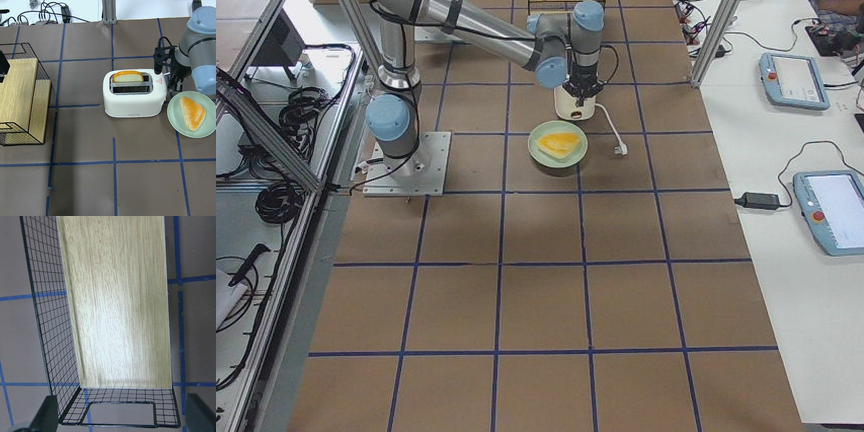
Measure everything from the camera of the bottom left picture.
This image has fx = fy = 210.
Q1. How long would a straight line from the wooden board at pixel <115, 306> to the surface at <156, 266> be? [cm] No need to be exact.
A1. 9cm

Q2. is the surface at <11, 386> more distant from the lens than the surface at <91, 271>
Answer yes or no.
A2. Yes

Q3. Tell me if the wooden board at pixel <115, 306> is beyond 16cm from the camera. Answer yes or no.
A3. Yes

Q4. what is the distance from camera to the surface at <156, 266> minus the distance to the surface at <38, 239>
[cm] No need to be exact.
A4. -15cm

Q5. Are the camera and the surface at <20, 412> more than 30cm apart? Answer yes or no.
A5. Yes

